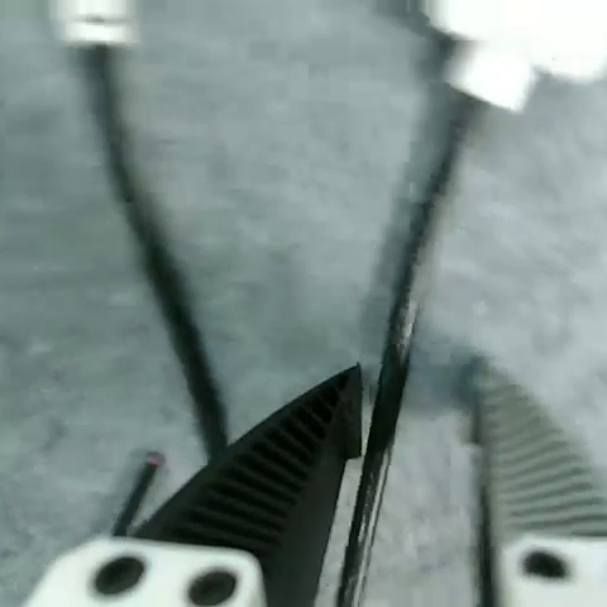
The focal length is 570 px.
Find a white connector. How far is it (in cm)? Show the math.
Location: (87, 22)
Opposite edges: (56, 22), (134, 22)
Apparent size = 134 - 56 = 78 px
Actual size ≈ 1.0 cm
Depth = focal length × actual size / apparent size = 570 × 1.0 / 78 = 7.3 cm
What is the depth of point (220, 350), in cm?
9.4
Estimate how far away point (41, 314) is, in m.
0.09
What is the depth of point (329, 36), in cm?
7.5
